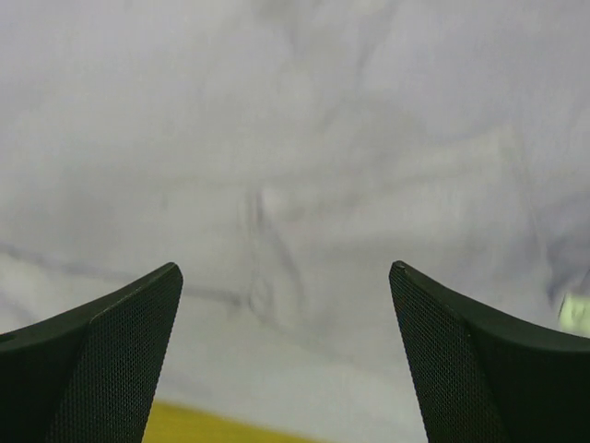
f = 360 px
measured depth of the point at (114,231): 12.2 inches
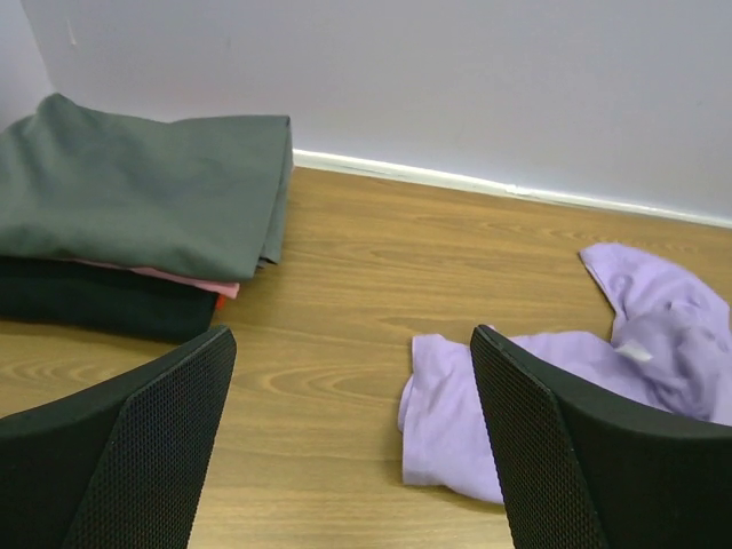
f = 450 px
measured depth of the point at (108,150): 16.3 inches
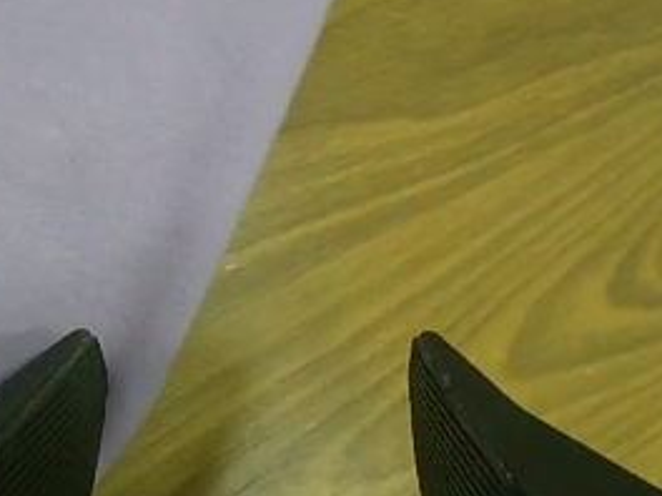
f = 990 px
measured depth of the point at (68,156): 6.2 inches
